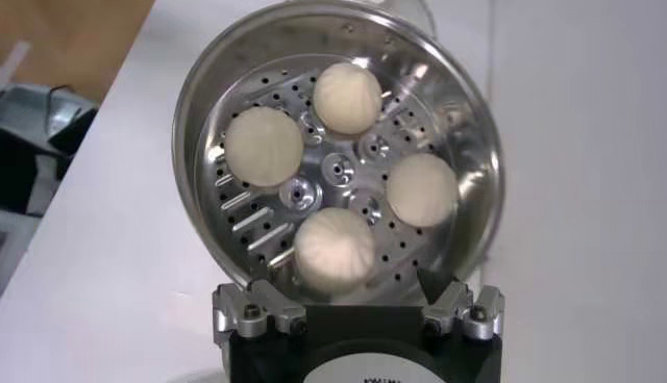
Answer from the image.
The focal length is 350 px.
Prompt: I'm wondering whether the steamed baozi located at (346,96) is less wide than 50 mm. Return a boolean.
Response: False

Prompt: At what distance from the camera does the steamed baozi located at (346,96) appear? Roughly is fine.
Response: 344 mm.

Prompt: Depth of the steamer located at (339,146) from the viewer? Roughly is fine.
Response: 370 mm.

